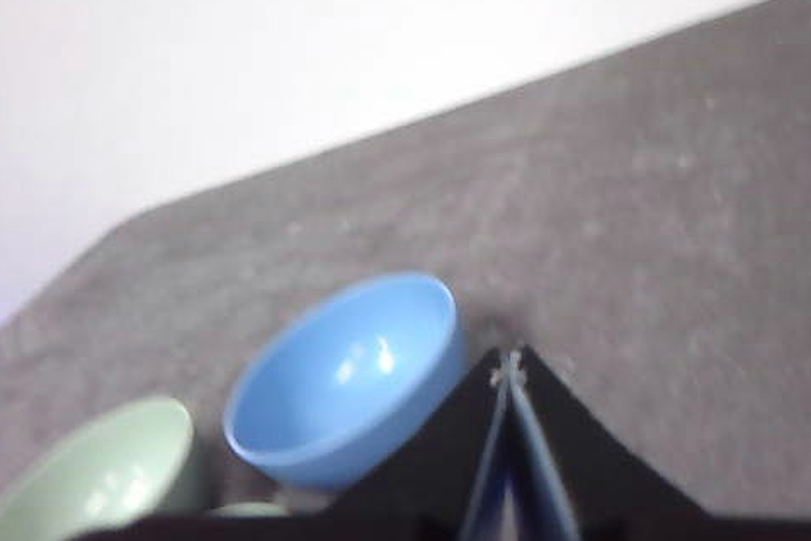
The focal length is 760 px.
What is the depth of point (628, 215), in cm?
50.6
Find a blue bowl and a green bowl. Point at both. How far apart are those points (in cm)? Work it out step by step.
Blue bowl: pixel (342, 383), depth ≈ 46.3 cm
Green bowl: pixel (80, 504), depth ≈ 46.3 cm
Offset in the image plane ≈ 17.3 cm
Depth offset = 46.3 - 46.3 = 0.0 cm
Distance = √(offset in the image plane² + depth offset²) = √(17.3² + 0.0²) = 17.3 cm
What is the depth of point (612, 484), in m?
0.086
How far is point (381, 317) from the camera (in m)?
0.458
